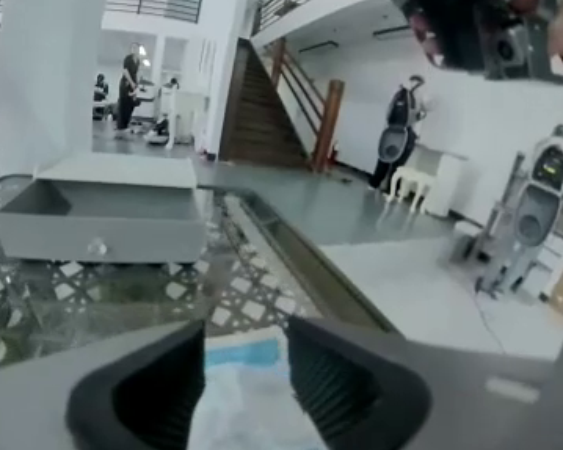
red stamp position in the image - No red stamp in this image
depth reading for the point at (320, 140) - 10.2ft
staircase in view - Yes
